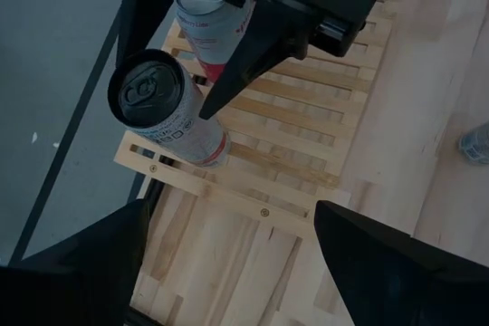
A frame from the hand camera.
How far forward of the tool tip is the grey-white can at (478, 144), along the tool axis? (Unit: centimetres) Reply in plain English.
The grey-white can at (478, 144): 26.4 cm.
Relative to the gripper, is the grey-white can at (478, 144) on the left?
no
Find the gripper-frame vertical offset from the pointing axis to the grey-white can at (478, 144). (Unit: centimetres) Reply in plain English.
You'd move 4.6 cm down.
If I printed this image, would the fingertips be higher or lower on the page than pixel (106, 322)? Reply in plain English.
In the image, the fingertips appear higher than pixel (106, 322).
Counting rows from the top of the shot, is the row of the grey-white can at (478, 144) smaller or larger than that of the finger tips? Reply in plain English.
The row number is smaller for the grey-white can at (478, 144).
